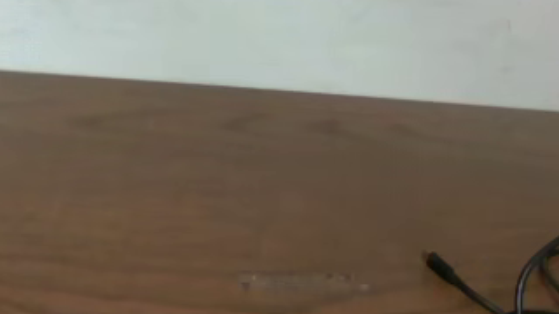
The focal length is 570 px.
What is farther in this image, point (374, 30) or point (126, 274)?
point (374, 30)

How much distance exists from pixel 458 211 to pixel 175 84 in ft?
1.051

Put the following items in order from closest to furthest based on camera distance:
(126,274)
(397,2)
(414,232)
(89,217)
(126,274)
(89,217)
(414,232)
(397,2)

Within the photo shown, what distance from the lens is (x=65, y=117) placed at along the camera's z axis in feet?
1.693

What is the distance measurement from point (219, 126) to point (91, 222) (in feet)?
0.592

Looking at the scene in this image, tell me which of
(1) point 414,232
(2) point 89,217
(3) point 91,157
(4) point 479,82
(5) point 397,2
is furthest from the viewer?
(4) point 479,82

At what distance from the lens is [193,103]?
1.873 feet

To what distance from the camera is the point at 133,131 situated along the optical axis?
50.6 cm

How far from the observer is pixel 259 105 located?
583 millimetres

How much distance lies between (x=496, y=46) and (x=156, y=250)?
1.442 ft

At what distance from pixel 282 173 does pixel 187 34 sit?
207mm

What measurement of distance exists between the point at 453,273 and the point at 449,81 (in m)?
0.312

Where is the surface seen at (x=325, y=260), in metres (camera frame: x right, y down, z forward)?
(0.031, 0.070, 0.379)

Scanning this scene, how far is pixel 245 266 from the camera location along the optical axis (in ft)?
1.201

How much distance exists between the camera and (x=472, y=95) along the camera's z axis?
2.117ft

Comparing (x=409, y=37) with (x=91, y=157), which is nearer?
(x=91, y=157)

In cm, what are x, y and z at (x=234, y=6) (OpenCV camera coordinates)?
(-4.5, -15.2, 57.7)

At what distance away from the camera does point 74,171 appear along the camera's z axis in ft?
1.442

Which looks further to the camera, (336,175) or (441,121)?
(441,121)

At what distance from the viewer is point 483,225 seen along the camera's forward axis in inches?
17.23

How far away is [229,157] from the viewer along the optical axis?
48.4cm

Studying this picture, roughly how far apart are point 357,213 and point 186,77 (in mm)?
270

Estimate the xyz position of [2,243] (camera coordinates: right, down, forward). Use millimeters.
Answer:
(-180, 56, 359)
